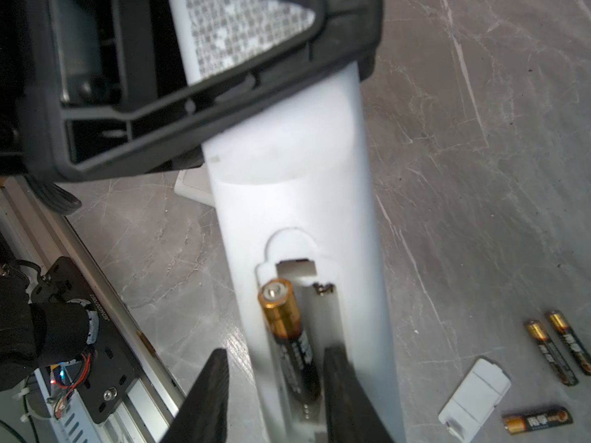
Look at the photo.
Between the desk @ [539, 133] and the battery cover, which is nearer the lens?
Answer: battery cover
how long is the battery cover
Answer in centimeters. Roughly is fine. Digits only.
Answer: 6
